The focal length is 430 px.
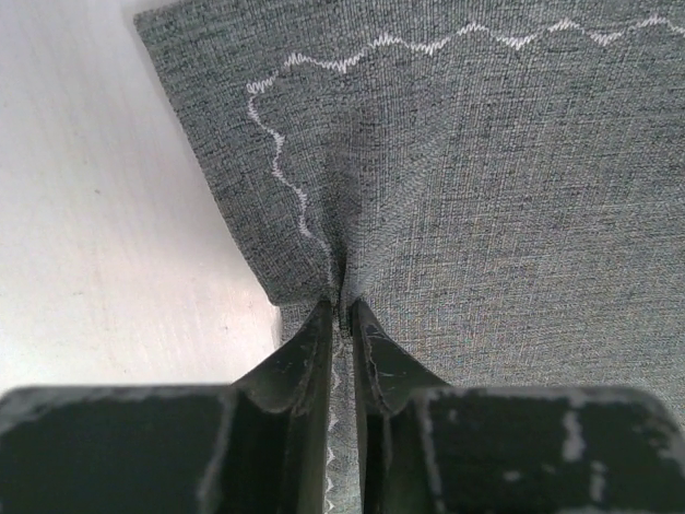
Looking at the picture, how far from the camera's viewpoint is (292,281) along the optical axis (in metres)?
0.142

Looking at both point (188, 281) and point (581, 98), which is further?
point (188, 281)

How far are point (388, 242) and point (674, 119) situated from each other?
3.55 inches

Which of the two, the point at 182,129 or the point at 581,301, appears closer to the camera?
the point at 182,129

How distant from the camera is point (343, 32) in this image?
0.335 ft

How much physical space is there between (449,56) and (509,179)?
0.042 meters

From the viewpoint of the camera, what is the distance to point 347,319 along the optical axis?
152 mm

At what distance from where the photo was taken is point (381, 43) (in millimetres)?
104

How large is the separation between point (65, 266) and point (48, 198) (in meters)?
0.024

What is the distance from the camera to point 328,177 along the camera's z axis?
0.403 ft

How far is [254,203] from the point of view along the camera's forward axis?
0.126m

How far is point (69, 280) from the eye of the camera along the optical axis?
14.0 centimetres

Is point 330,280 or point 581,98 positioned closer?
point 581,98

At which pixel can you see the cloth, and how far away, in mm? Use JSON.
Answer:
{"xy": [518, 189], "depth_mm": 130}

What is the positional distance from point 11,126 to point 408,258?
4.63 inches

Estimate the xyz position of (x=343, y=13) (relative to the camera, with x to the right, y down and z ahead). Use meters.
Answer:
(0.000, -0.058, 0.100)

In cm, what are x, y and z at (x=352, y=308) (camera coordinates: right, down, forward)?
(0.3, 1.8, 14.9)

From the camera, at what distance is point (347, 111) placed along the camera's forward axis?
112 millimetres
